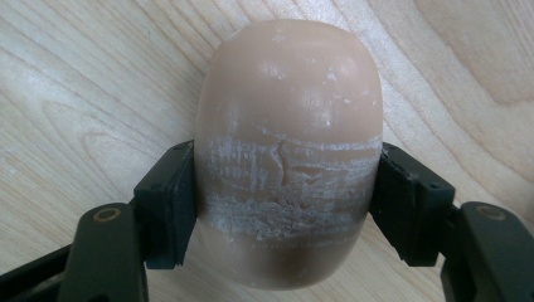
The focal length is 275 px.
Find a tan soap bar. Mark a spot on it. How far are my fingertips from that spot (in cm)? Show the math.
Where the fingertips would meet: at (288, 166), depth ≈ 11.2 cm
Tan soap bar: at (290, 151), depth ≈ 6.5 cm
Forward = object depth - fingertip depth = 6.5 - 11.2 = -4.7 cm
Right of the fingertips ≈ -0.3 cm
Down from the fingertips ≈ -0.6 cm
Straight-line distance = √(forward² + right² + down²) = √((-4.7)² + (-0.3)² + (-0.6)²) = 4.7 cm
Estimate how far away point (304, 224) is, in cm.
7.3
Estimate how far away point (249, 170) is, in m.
0.068
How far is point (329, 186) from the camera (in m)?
0.070
